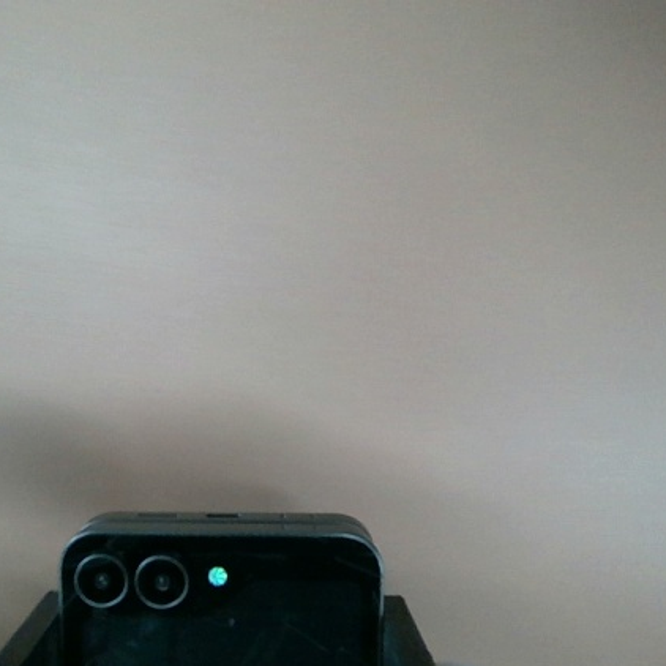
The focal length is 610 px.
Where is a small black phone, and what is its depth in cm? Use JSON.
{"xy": [221, 632], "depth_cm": 13.3}
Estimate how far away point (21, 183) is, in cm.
20.4
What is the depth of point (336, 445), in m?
0.23
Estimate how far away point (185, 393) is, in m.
0.22
